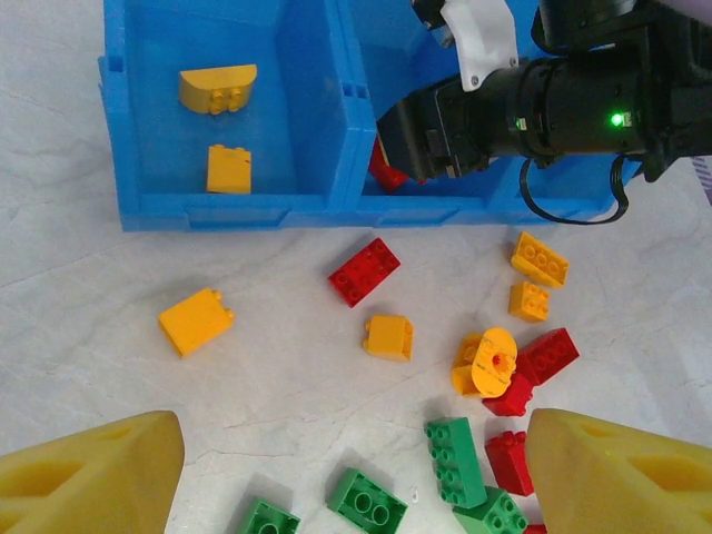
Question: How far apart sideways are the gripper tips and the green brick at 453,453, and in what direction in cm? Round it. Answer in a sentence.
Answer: My estimate is 8 centimeters to the right.

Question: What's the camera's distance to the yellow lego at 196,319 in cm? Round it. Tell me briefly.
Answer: Around 29 centimeters.

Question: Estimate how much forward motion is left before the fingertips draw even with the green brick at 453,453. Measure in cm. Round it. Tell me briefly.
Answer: About 17 centimeters, forward only.

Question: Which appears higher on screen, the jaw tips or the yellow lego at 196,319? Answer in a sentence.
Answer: The yellow lego at 196,319 is higher in the picture.

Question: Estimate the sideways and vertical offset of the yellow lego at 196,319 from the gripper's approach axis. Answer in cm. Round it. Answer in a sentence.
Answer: The sideways and vertical offset from the gripper's axis to the yellow lego at 196,319 is 10 centimeters to the left and 9 centimeters down.

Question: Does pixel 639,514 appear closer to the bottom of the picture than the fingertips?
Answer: Yes.

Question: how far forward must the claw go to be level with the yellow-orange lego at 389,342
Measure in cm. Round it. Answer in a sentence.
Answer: That'd be 22 centimeters.

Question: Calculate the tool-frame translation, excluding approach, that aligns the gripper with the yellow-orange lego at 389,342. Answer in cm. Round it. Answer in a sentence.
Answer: To line the gripper up with the yellow-orange lego at 389,342 in its own frame, it should move 3 centimeters to the right and 13 centimeters down.

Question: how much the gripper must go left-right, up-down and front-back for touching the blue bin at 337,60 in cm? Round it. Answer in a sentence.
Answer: The fingertips need to go 1 centimeter to the left, 7 centimeters up and 27 centimeters forward.

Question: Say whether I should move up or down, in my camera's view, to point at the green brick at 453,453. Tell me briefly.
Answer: Down from the camera's view.

